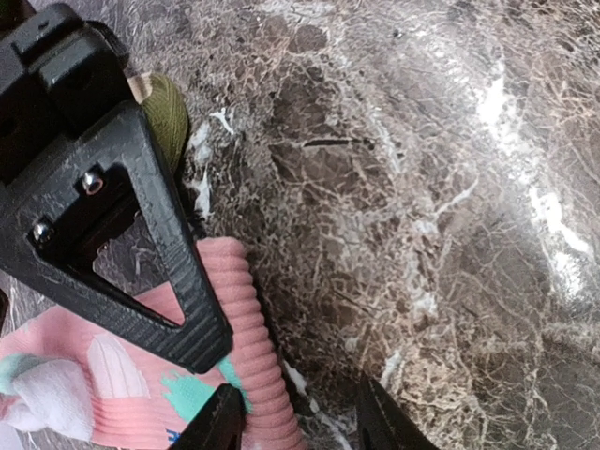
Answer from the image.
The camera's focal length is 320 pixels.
Q: Left or right: where is the pink sock seen at x=134, y=400 relative to the jaws?
a: left
b: right
A: a: left
Q: Does the TCP fall short of the pink sock seen at x=134, y=400 after 5 cm along its heading?
a: No
b: Yes
A: a: No
